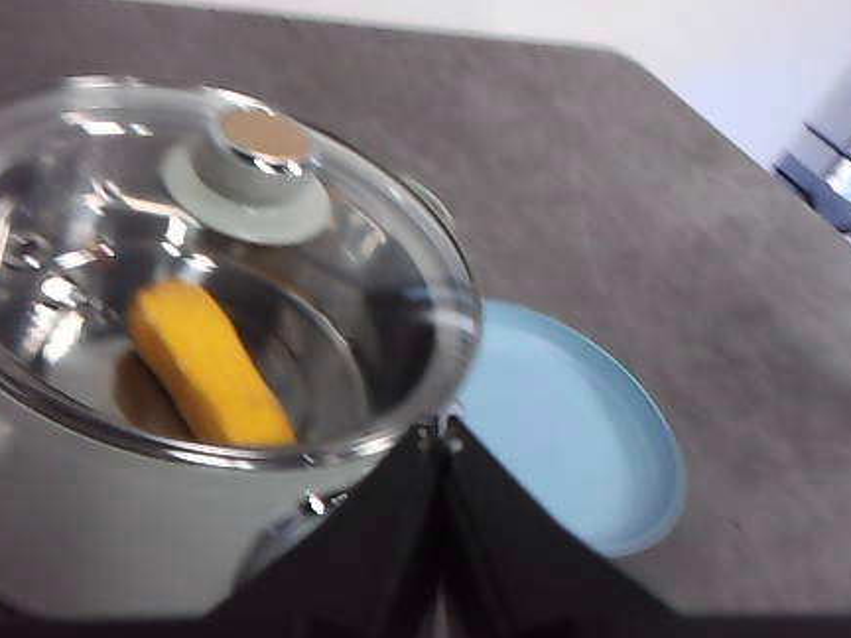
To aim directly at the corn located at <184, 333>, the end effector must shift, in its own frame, down.
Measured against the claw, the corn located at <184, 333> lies left.
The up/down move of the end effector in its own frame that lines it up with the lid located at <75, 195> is 4.3cm down.
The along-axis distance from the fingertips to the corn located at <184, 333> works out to 24.8cm.
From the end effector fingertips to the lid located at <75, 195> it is 33.0cm.
